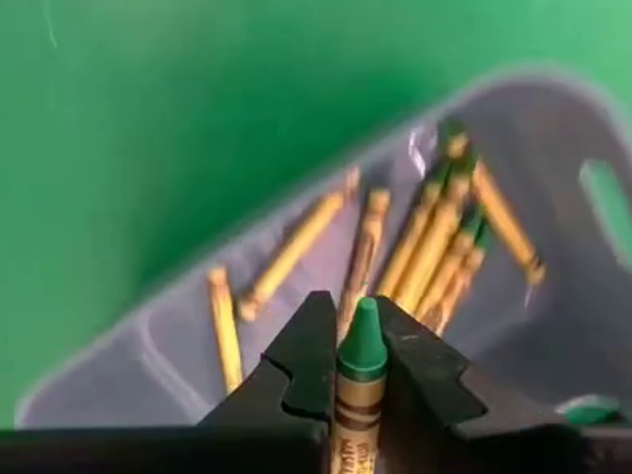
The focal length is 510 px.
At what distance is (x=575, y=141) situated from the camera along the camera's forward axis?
0.512 feet

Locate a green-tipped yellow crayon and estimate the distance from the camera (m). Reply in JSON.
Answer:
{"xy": [356, 406], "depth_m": 0.084}

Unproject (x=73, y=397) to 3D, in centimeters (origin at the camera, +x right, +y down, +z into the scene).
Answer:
(-11.1, 7.3, 23.3)

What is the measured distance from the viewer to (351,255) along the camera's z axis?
0.223 metres

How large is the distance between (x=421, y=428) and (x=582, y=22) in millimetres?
200

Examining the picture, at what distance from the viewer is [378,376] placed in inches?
3.28

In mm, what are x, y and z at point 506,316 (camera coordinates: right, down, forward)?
(88, 37, 239)

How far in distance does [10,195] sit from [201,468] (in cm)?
21.0

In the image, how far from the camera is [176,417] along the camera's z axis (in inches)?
9.63

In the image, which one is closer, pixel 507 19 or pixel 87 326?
pixel 507 19

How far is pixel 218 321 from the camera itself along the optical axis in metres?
0.224

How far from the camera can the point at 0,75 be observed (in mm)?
192

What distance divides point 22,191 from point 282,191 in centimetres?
10.5

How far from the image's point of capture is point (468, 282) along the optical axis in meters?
0.228

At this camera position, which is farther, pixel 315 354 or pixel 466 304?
pixel 466 304

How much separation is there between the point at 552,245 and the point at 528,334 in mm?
45

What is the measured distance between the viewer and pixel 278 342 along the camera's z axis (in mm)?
84

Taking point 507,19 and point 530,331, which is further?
point 530,331
